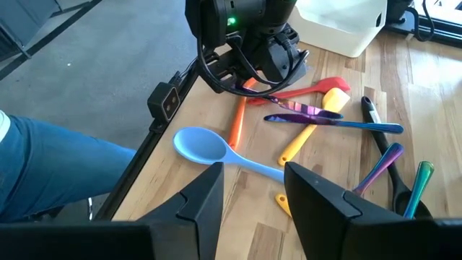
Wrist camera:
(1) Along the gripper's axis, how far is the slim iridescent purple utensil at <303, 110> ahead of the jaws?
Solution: ~12.1 in.
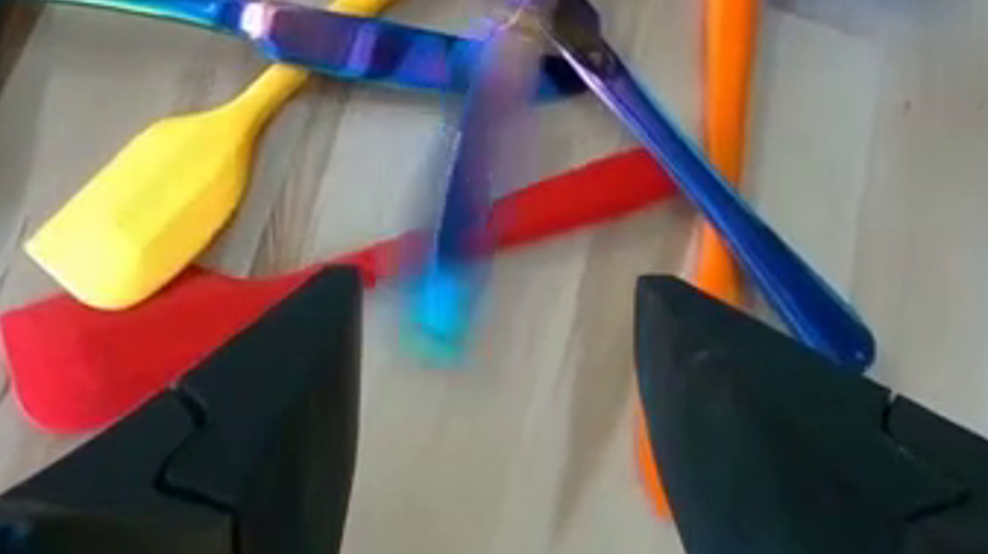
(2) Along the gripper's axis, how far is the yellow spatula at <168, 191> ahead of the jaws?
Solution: ~6.1 in.
